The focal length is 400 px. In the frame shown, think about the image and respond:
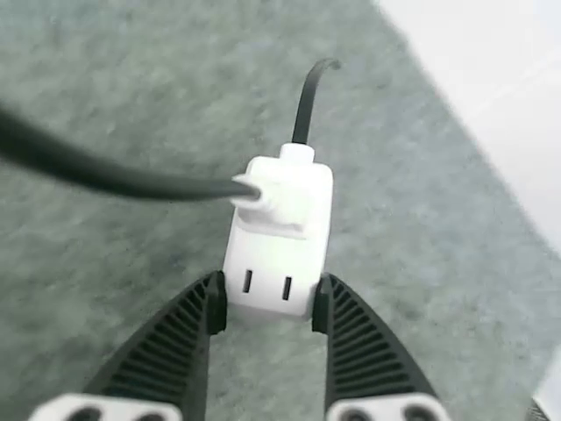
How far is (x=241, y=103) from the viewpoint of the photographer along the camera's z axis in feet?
0.812

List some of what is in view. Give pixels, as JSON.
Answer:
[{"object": "white plug", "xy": [266, 196]}]

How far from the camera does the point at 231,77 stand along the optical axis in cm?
25.2

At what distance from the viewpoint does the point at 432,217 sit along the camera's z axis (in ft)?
0.952

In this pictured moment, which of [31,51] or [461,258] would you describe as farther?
[461,258]

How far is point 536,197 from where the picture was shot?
39.1cm

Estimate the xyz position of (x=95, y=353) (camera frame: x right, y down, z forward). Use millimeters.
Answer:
(-72, 59, 159)

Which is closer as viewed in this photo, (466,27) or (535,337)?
(535,337)

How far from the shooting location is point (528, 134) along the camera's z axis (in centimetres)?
38.4

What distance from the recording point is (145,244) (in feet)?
0.608

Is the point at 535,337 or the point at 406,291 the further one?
the point at 535,337

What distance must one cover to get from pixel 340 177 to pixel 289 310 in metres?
0.158

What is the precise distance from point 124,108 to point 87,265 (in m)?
0.085

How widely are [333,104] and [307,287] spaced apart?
0.201 metres

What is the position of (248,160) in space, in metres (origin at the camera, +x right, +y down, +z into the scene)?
(-0.016, -0.026, 0.232)

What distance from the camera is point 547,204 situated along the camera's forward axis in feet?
1.273

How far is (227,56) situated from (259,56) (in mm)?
26

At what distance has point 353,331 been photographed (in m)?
0.098
